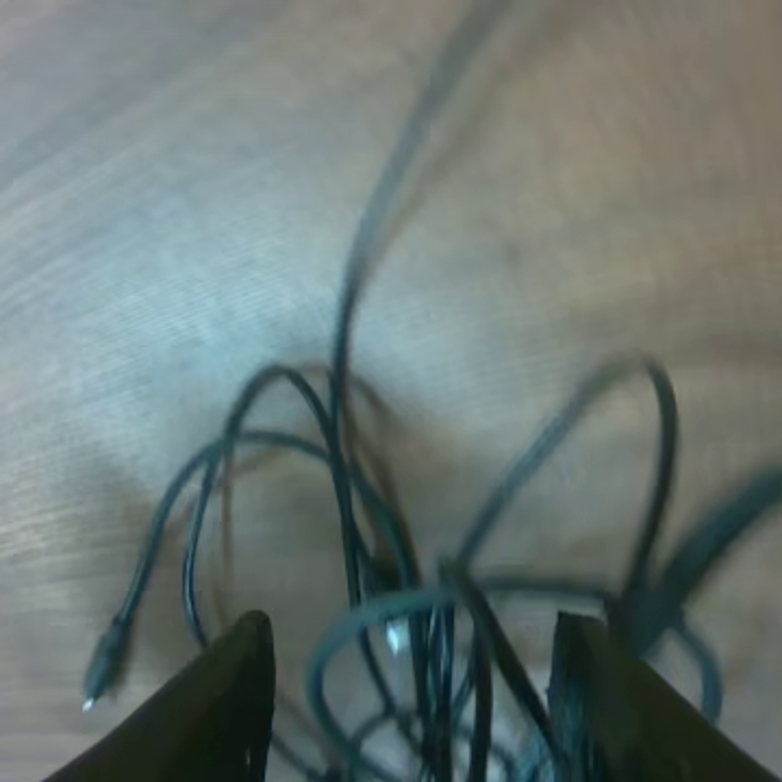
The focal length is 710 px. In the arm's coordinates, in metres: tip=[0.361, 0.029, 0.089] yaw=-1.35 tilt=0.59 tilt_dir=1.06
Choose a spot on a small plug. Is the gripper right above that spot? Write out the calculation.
Small plug: at (109, 652)
Where the gripper would land: (597, 504)
Error right in the image ~ -0.194 m
Error up in the image ~ -0.079 m
Image right, in the arm's axes = (cos(yaw), sin(yaw)) = (cos(-1.35), sin(-1.35)) = (0.219, -0.976)
Image up, in the arm's axes = (-sin(yaw), cos(yaw)) = (0.976, 0.219)
Move = error right * image right + error up * image up = -0.194 * (0.219, -0.976) + (-0.079) * (0.976, 0.219) = (-0.120, 0.172) m
New position = tip + move = (0.361, 0.029) + (-0.120, 0.172) = (0.241, 0.201) m
Length of the move = sqrt((-0.120)**2 + 0.172**2) = 0.210 m
Lined up (within 0.02 m)? 0.210 >= 0.02, so no
